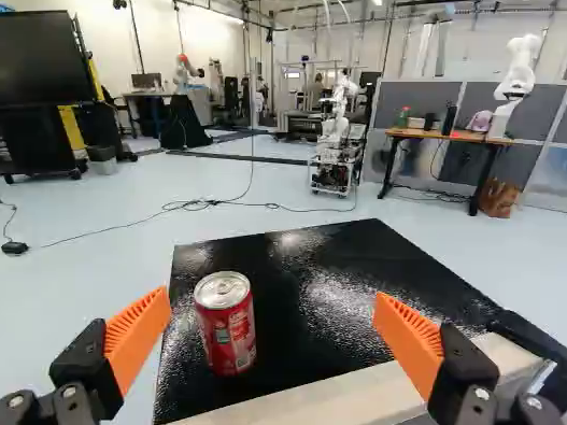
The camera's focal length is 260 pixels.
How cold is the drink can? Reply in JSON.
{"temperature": null, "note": "can't tell from a photo"}
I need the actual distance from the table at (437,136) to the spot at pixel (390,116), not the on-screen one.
Approximately 82 cm
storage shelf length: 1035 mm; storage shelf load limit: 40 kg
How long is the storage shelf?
1035 mm
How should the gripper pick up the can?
Close the fingers gently around the can's sides, keeping it upright so it isn't dented or spilled.
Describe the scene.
Two orange gripper fingers frame a red drink can standing on a glossy black surface. Behind it is a bright lab-like room with a pale floor, loose cables and white robot arms. There is a large dark screen on the left and a wooden-topped table by grey partitions on the right.
